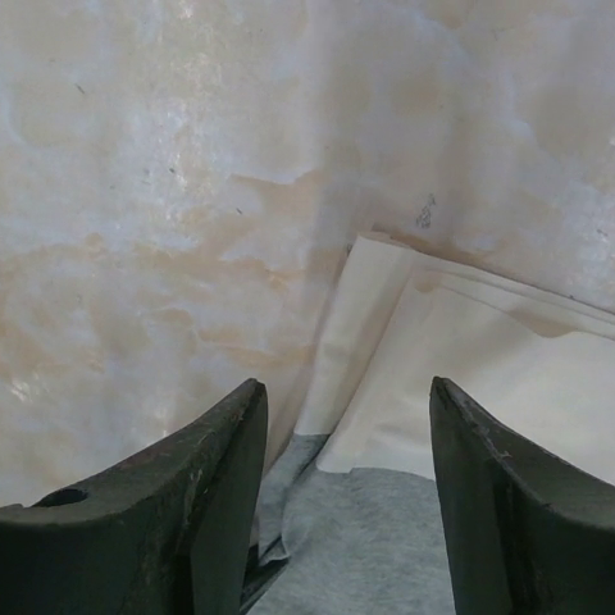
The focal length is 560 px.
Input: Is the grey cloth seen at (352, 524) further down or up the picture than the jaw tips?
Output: down
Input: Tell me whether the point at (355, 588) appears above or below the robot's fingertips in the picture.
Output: below
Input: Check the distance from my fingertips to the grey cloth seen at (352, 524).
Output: about 8.6 centimeters
